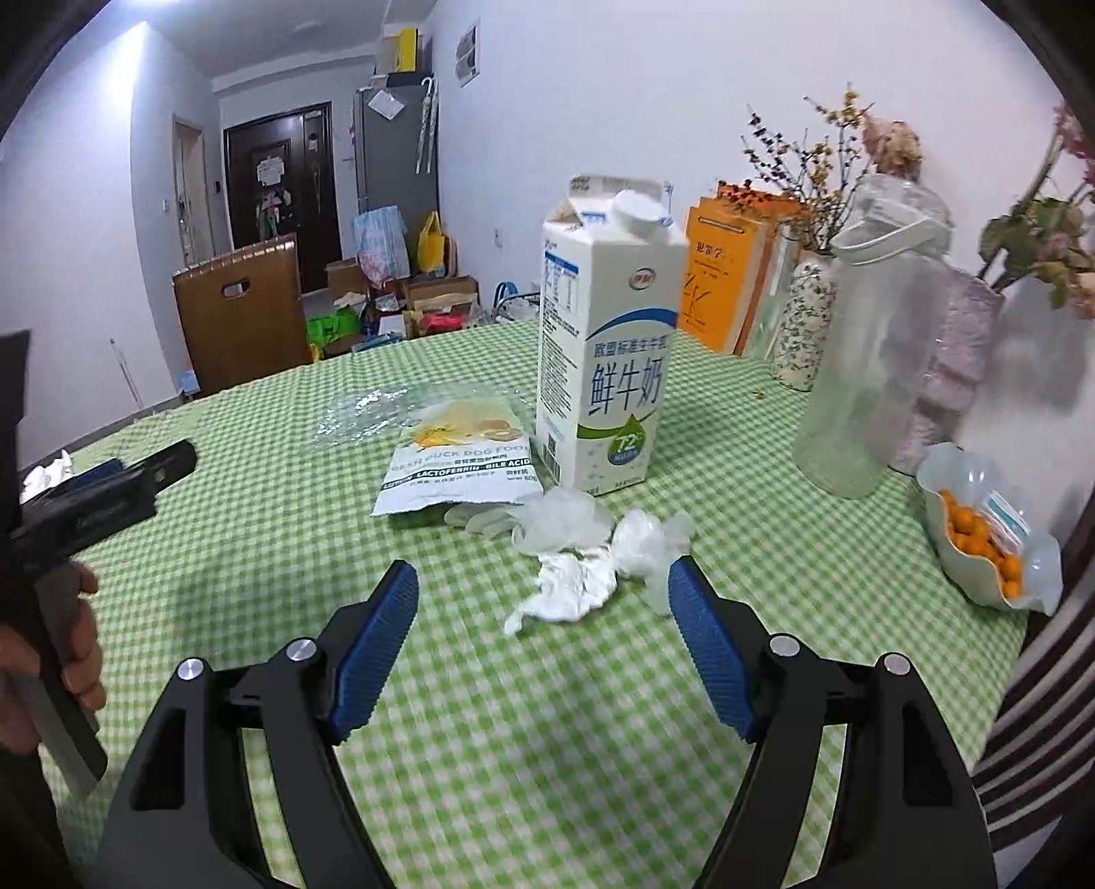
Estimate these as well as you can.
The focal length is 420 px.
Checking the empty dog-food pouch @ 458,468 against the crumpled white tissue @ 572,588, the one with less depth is the crumpled white tissue.
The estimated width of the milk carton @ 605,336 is 9 cm.
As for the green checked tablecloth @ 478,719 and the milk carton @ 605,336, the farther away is the milk carton.
